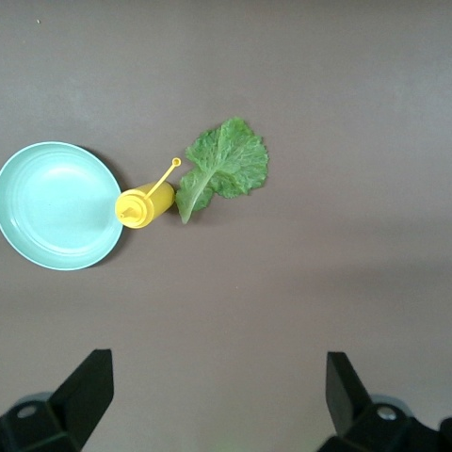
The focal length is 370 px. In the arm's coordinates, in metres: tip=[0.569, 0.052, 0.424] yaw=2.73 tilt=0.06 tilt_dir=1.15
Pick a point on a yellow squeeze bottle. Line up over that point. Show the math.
Yellow squeeze bottle: at (143, 202)
Where the gripper would land: (237, 217)
Gap right in the picture ≈ -0.108 m
Gap up in the picture ≈ 0.041 m
Picture right, in the arm's axes = (cos(yaw), sin(yaw)) = (cos(2.73), sin(2.73)) = (-0.916, 0.400)
Picture up, in the arm's axes = (-sin(yaw), cos(yaw)) = (-0.400, -0.916)
Move = gap right × picture right + gap up × picture up = -0.108 × (-0.916, 0.400) + 0.041 × (-0.400, -0.916) = (0.083, -0.081) m
Goal = tip + move = (0.569, 0.052) + (0.083, -0.081) = (0.652, -0.029) m
Distance to move = √(0.083² + (-0.081)²) = 0.116 m
Lined up before moving (within 0.02 m)? 0.116 ≥ 0.02, so no
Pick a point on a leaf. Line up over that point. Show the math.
Leaf: at (229, 155)
Where the gripper would land: (237, 217)
Gap right in the picture ≈ -0.011 m
Gap up in the picture ≈ 0.097 m
Picture right, in the arm's axes = (cos(yaw), sin(yaw)) = (cos(2.73), sin(2.73)) = (-0.916, 0.400)
Picture up, in the arm's axes = (-sin(yaw), cos(yaw)) = (-0.400, -0.916)
Move = gap right × picture right + gap up × picture up = -0.011 × (-0.916, 0.400) + 0.097 × (-0.400, -0.916) = (-0.029, -0.093) m
Goal = tip + move = (0.569, 0.052) + (-0.029, -0.093) = (0.540, -0.041) m
Distance to move = √((-0.029)² + (-0.093)²) = 0.097 m
Lined up before moving (within 0.02 m)? 0.097 ≥ 0.02, so no
